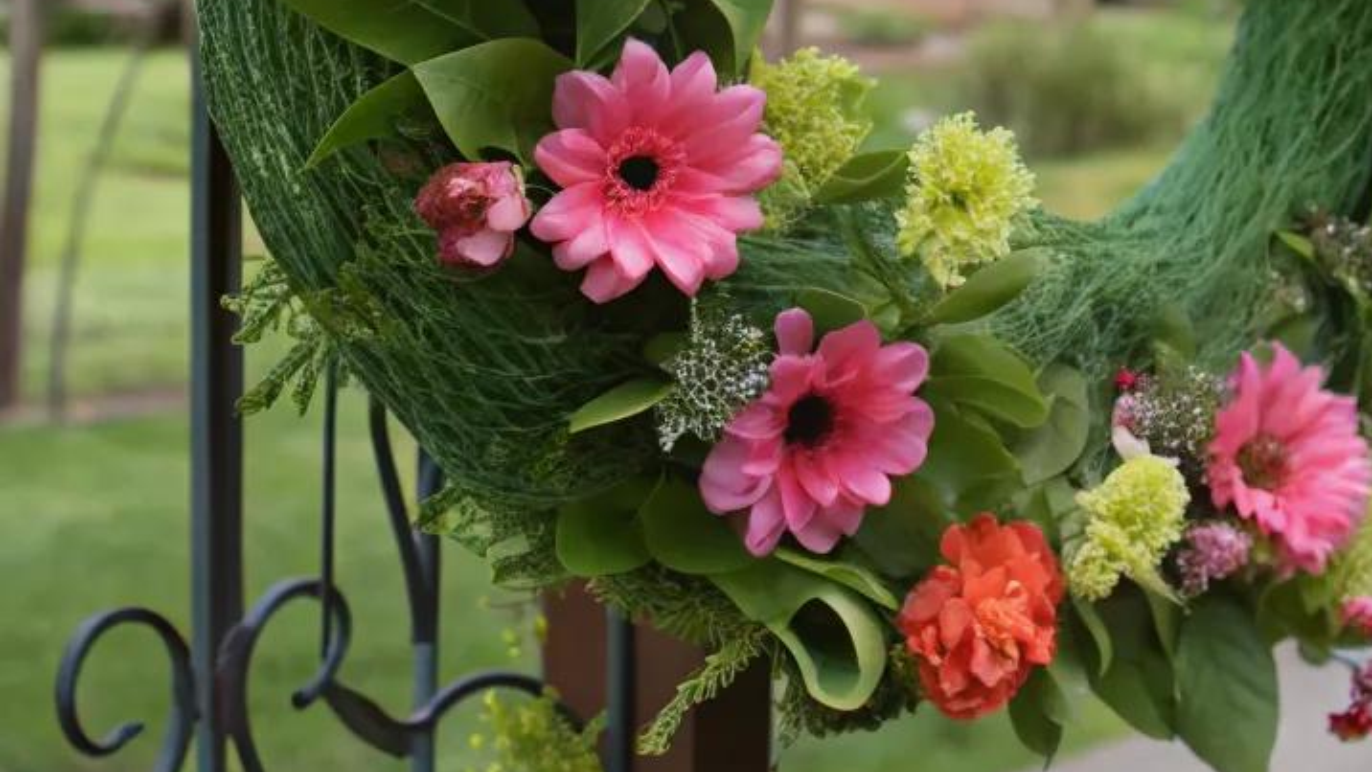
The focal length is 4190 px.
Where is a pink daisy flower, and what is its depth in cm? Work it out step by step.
Position in the image: (823, 437)
Opposite edges: (742, 537), (895, 343)
Apparent size = sqrt((895 - 742)^2 + (537 - 343)^2) = 247 px
Real size: about 7.2 cm
Distance from the camera = focal length * real size / apparent size = 4190 * 7.2 / 247 = 122.1 cm
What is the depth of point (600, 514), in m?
1.23
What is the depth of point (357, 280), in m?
1.22
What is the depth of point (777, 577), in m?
1.22
